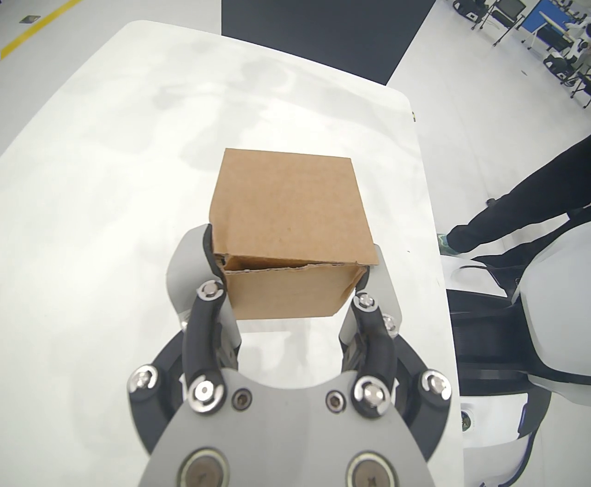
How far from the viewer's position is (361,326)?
0.273 feet

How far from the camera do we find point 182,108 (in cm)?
32.2

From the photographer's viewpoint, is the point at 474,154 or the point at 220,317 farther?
the point at 474,154

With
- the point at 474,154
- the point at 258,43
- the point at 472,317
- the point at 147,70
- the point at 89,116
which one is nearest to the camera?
the point at 89,116

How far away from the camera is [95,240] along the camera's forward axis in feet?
0.75

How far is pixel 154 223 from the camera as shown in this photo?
0.814 ft

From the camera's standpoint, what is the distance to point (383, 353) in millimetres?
72

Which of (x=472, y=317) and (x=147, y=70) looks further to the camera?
(x=472, y=317)

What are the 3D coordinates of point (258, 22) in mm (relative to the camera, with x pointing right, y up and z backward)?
(-117, 871, -804)

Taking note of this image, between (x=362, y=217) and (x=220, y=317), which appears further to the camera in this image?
(x=362, y=217)

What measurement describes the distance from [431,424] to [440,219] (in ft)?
5.18

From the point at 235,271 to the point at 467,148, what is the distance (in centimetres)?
238.2

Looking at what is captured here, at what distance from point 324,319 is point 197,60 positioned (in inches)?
18.70

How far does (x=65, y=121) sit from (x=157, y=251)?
23.9 cm

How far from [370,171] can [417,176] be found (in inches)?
3.56

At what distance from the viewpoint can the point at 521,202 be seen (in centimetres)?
80.2

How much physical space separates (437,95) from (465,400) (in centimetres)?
253.2

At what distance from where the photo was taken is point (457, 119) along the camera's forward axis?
190.4 centimetres

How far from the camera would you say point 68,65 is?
1168 mm

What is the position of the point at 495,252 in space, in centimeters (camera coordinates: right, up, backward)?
(136.0, -3.5, -138.2)

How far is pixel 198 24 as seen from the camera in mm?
1612

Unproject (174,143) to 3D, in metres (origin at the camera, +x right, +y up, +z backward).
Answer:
(-0.156, 0.141, -0.295)

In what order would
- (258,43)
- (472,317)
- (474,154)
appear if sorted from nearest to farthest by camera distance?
(472,317) < (258,43) < (474,154)
